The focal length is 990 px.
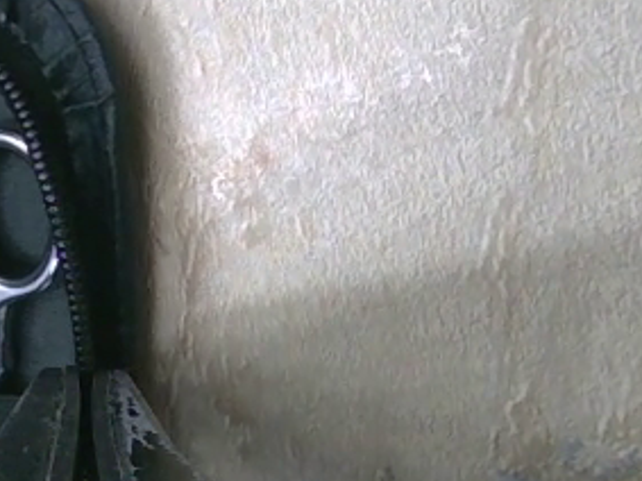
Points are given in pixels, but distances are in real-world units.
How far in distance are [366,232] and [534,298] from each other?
0.022m

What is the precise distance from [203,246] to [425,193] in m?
0.035

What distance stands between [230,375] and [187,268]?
1.7 cm

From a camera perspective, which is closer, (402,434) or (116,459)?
(116,459)

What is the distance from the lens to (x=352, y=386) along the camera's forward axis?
0.141 meters

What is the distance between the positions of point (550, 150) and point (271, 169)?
0.121 feet

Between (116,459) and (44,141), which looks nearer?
(116,459)

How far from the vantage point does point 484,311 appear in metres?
0.129

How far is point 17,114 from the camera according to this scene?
0.458ft

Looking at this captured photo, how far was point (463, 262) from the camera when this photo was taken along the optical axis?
0.129 metres

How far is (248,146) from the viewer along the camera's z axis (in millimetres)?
139

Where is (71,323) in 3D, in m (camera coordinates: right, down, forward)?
(-0.038, 0.013, 0.146)

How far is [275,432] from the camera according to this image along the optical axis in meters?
0.149

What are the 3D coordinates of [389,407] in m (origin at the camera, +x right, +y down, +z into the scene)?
(0.008, 0.023, 0.139)

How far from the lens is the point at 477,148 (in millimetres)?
124

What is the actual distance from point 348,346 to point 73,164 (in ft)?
0.157

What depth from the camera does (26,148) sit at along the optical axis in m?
0.144

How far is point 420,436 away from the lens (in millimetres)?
138

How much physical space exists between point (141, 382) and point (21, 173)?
0.039 metres

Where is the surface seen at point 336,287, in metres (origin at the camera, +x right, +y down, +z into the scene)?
(0.002, 0.006, 0.138)
